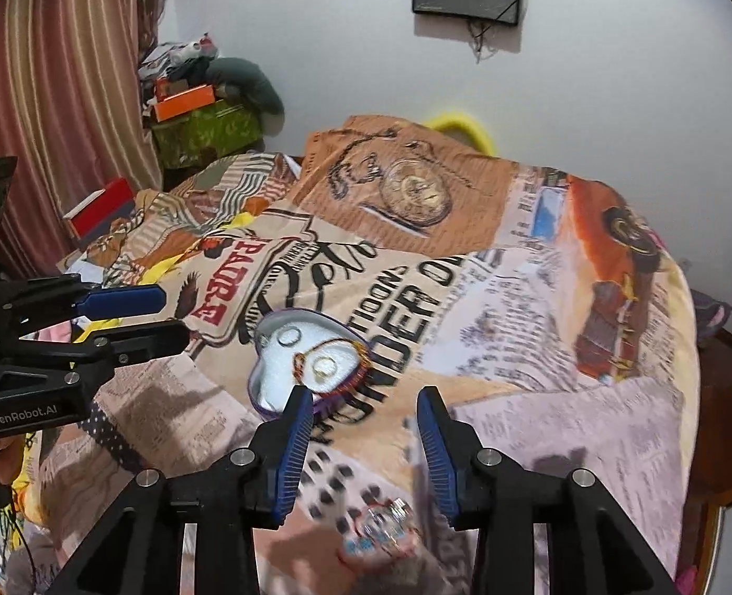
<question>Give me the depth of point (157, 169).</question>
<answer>143.0 cm</answer>
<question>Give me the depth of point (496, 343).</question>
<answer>27.1 cm</answer>
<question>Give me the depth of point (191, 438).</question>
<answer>21.7 cm</answer>
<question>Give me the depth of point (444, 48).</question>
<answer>97.5 cm</answer>
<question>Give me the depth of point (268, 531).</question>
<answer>14.5 cm</answer>
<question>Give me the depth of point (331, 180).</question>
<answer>53.1 cm</answer>
